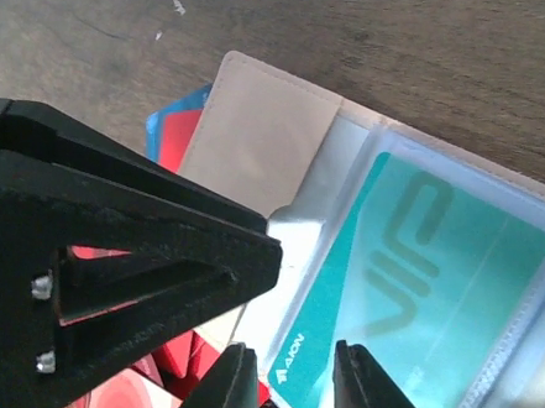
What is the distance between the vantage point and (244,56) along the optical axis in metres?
0.20

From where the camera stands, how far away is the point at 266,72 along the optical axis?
0.628 feet

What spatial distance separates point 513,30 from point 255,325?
0.422ft

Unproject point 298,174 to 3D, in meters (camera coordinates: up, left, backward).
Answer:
(0.010, -0.009, -0.173)

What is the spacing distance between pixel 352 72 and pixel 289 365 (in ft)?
0.34

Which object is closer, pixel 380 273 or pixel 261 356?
pixel 380 273

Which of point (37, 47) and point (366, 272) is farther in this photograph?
point (37, 47)

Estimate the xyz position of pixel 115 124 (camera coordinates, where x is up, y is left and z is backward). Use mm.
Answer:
(46, 91, -281)

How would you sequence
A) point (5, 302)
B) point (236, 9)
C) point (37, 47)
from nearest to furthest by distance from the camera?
point (5, 302)
point (236, 9)
point (37, 47)

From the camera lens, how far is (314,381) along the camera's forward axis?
0.15 m

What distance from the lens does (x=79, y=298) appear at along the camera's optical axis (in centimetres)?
13.8

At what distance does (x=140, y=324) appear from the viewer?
129 millimetres

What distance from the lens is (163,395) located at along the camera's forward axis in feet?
0.67

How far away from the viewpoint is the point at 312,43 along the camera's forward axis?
0.609ft

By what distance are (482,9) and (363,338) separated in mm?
104

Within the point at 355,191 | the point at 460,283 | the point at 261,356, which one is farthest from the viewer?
the point at 261,356

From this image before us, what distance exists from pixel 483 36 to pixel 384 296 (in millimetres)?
82

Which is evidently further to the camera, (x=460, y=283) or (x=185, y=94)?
(x=185, y=94)

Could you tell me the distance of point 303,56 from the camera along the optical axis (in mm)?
188

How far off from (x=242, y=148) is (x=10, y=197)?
0.347ft

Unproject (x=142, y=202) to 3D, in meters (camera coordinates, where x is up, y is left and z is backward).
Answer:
(0.000, 0.031, -0.116)

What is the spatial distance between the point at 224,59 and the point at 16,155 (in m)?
0.12

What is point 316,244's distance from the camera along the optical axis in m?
0.17
